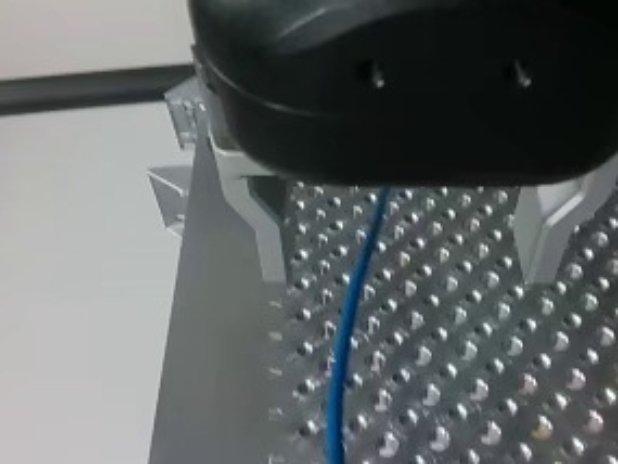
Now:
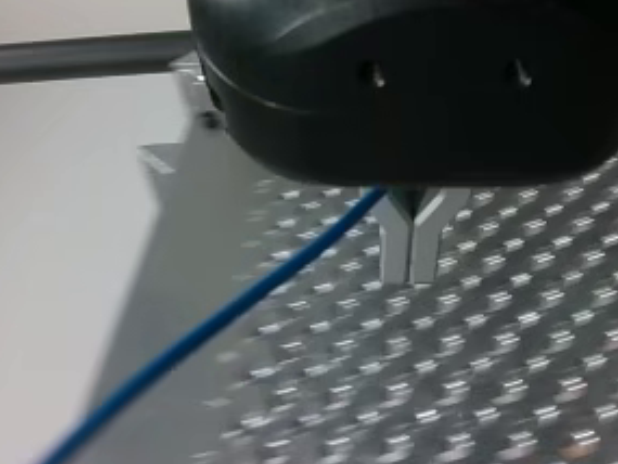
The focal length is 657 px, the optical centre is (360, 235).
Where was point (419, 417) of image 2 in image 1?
[461, 410]
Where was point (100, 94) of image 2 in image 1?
[101, 130]
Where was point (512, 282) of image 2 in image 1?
[516, 293]
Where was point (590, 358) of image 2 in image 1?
[589, 354]
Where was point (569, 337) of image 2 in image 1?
[569, 337]
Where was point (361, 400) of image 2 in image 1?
[404, 401]
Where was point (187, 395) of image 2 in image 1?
[250, 407]
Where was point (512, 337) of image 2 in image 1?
[523, 340]
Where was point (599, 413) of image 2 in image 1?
[602, 398]
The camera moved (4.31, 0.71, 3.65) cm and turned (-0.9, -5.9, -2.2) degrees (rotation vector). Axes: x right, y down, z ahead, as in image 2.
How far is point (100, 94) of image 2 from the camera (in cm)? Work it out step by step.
Same point in image 1: (101, 130)
Lens distortion: small
Without the rotation = (101, 130) rotated by (0.9, 5.9, 2.2) degrees = (180, 115)
Parallax in x = 180 − 100 = 80 px
Pixels from centre = 180 − 360 = -180 px
Depth = (focal length × move right − pixels from centre × move ahead) ÷ parallax = (657 × 4.31 − (-180) × 3.65) ÷ 80 = (2831.67 − (-657)) ÷ 80 = 3488.67 ÷ 80 = 43.6 cm
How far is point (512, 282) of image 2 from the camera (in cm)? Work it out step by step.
Same point in image 1: (516, 293)
Lens distortion: small
Without the rotation = (516, 293) rotated by (0.9, 5.9, 2.2) degrees = (587, 292)
Parallax in x = 587 − 512 = 75 px
Pixels from centre = 587 − 360 = 227 px
Depth = (focal length × move right − pixels from centre × move ahead) ÷ parallax = (657 × 4.31 − 227 × 3.65) ÷ 75 = (2831.67 − 828.55) ÷ 75 = 2003.12 ÷ 75 = 26.7 cm
